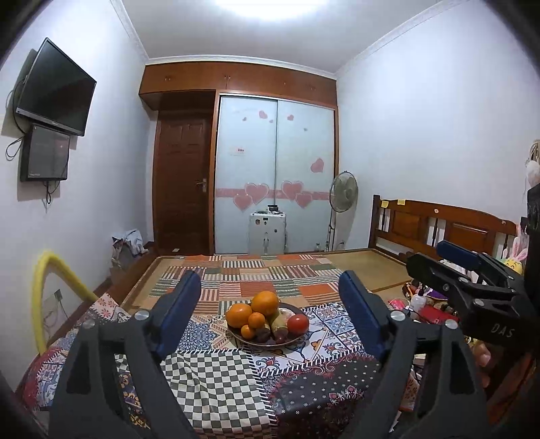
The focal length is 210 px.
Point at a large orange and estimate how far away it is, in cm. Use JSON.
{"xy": [265, 303], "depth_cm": 43.6}
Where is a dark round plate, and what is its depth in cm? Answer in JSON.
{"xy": [294, 309], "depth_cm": 51.6}
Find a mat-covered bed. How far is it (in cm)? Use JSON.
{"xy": [256, 276], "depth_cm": 121.3}
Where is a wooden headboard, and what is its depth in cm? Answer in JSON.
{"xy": [438, 230], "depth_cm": 112.8}
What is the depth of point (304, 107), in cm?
233.9
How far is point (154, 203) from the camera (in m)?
2.651
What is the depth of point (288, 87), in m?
2.235
